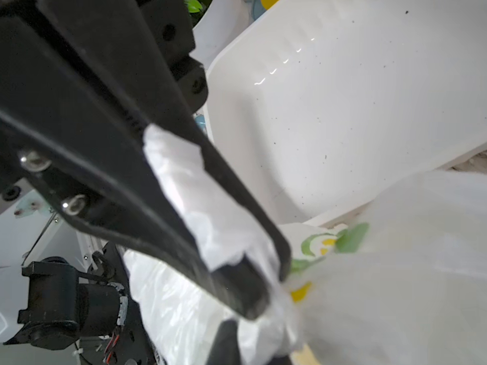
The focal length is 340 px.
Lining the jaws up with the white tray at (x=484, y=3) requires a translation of 0.235 meters right and 0.060 meters up.
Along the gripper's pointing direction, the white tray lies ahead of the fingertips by 0.288 meters.
